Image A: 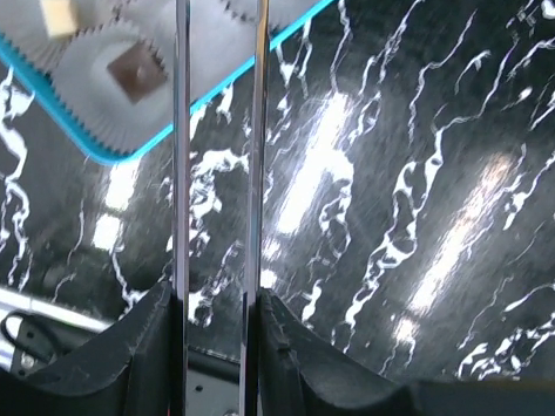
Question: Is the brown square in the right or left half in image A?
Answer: Left.

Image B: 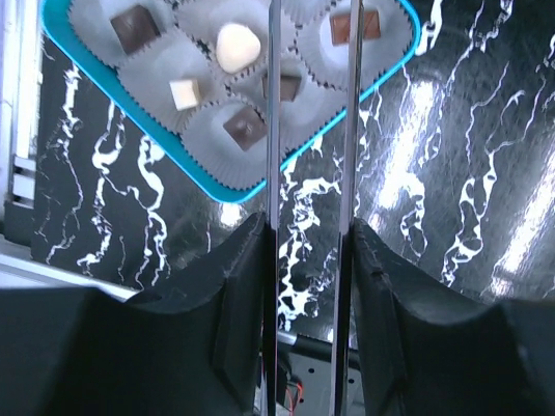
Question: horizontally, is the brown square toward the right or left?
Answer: Right.

